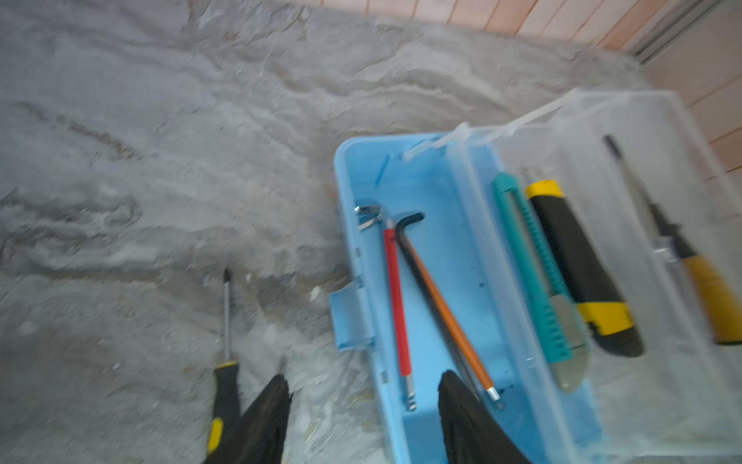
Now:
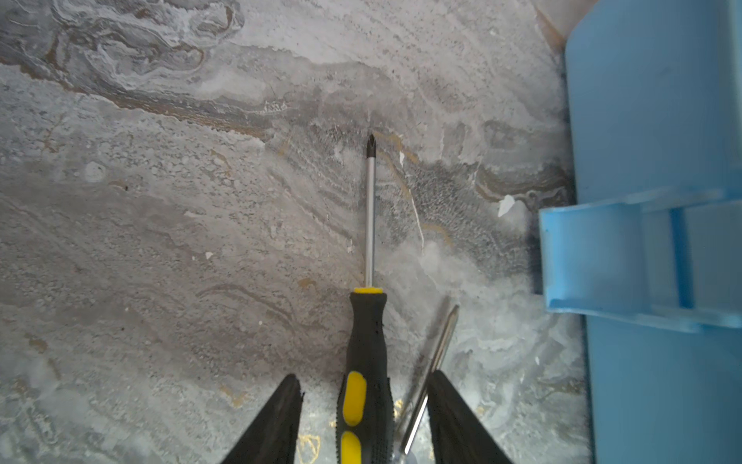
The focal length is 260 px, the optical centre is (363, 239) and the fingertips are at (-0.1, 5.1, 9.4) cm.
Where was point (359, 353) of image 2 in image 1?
[219, 406]
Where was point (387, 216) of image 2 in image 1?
[241, 315]
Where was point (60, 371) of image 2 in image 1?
out of view
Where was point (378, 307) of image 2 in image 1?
[232, 374]
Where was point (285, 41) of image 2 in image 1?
[169, 222]
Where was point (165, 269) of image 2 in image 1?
[82, 384]
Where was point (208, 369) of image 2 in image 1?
[114, 449]
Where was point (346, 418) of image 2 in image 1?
[209, 450]
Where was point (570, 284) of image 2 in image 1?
[347, 333]
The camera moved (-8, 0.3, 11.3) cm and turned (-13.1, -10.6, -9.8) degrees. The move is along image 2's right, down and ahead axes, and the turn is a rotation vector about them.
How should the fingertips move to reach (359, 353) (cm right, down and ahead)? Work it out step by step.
Same point in image 1: (219, 406)
Lens distortion: small
Without the rotation = (219, 406) rotated by (13.1, 10.6, 9.8) degrees = (270, 305)
Parallax in x = 270 − 359 = -89 px
Pixels from centre = 270 − 363 = -93 px
Depth = (focal length × move right − pixels from centre × move ahead) ÷ parallax = (260 × (-8) − (-93) × 11.3) ÷ (-89) = (-2080 − (-1050.9)) ÷ (-89) = -1029.1 ÷ (-89) = 11.6 cm
Right of the camera ≈ -0.2 cm
Down from the camera ≈ 4.7 cm
From the fingertips = (right, down, depth) − fingertips = (-0.2, 4.7, 11.6) − (-0.1, 5.1, 9.4) = (-0.1, -0.4, 2.2) cm
Would closing now pinch that exact spot? no
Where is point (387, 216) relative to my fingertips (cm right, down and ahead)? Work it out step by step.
Same point in image 1: (241, 315)
Lens distortion: small
Without the rotation = (241, 315) rotated by (13.1, 10.6, 9.8) degrees = (293, 235)
Parallax in x = 293 − 387 = -94 px
Pixels from centre = 293 − 363 = -70 px
Depth = (focal length × move right − pixels from centre × move ahead) ÷ parallax = (260 × (-8) − (-70) × 11.3) ÷ (-94) = (-2080 − (-791)) ÷ (-94) = -1289 ÷ (-94) = 13.7 cm
Right of the camera = (x − centre x) × depth ÷ focal length = (387 − 363) × 13.7 ÷ 260 = 1.3 cm
Down from the camera = (y − centre y) × depth ÷ focal length = (216 − 239) × 13.7 ÷ 260 = -1.2 cm
From the fingertips = (right, down, depth) − fingertips = (1.3, -1.2, 13.7) − (-0.1, 5.1, 9.4) = (1.4, -6.3, 4.3) cm
Would closing now pinch that exact spot? no
